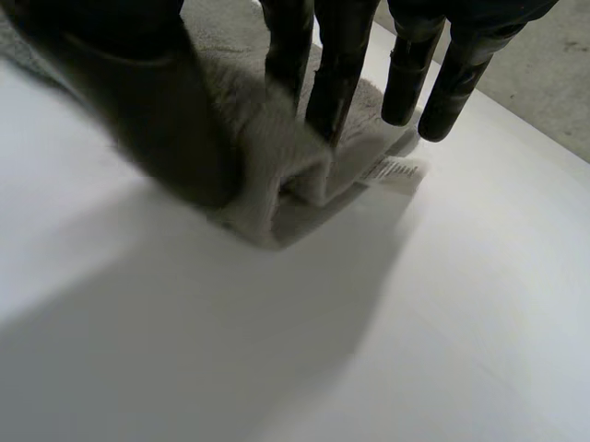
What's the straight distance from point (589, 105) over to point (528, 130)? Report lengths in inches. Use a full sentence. Measured point to point, point (589, 105) and point (528, 130) are 3.6 inches apart.
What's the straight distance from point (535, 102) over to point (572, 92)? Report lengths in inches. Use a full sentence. Measured point to point, point (535, 102) and point (572, 92) are 1.8 inches apart.
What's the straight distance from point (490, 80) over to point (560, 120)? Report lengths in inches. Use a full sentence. Measured point to point, point (490, 80) and point (560, 120) are 4.5 inches apart.
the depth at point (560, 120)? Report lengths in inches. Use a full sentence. Seen from the camera, point (560, 120) lies at a depth of 20.8 inches.
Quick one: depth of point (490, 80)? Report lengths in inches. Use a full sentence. Point (490, 80) sits 21.8 inches from the camera.
